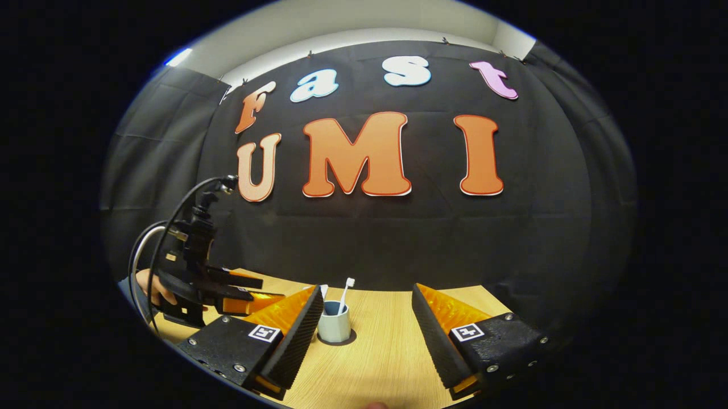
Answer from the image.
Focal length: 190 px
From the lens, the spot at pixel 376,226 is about 0.538 meters away.
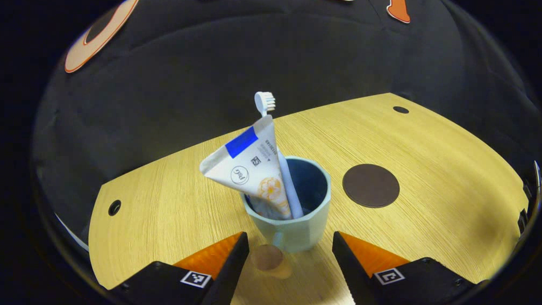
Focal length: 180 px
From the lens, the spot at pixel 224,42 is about 0.278 meters away.
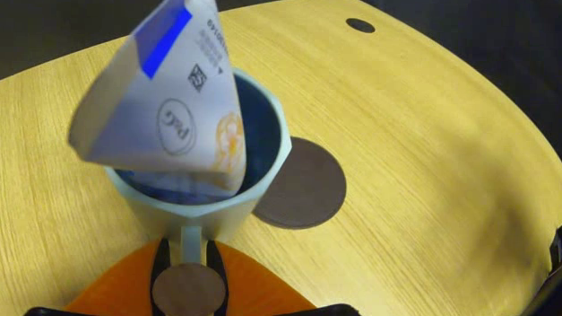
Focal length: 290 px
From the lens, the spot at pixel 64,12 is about 0.227 meters away.
